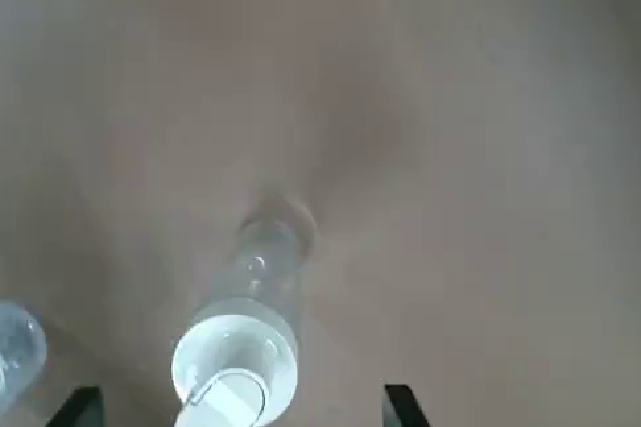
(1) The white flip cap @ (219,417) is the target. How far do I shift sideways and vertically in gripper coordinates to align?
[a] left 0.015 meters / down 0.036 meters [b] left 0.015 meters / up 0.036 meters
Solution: a
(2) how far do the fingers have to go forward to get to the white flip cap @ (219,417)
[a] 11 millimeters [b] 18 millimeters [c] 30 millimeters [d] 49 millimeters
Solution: d
